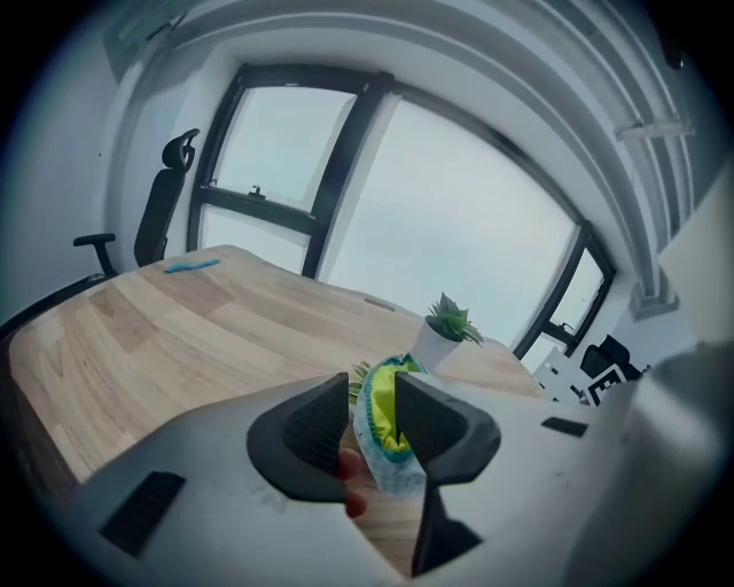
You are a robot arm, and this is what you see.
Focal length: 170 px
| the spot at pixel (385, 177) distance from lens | 78.7 cm |
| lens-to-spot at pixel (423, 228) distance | 87.3 cm |
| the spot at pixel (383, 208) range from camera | 84.4 cm |
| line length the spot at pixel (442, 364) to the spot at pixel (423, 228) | 70.1 cm |
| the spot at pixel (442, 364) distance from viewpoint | 42.8 cm |
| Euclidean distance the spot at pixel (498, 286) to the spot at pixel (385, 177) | 94.6 cm |
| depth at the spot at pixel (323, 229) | 79.8 cm |
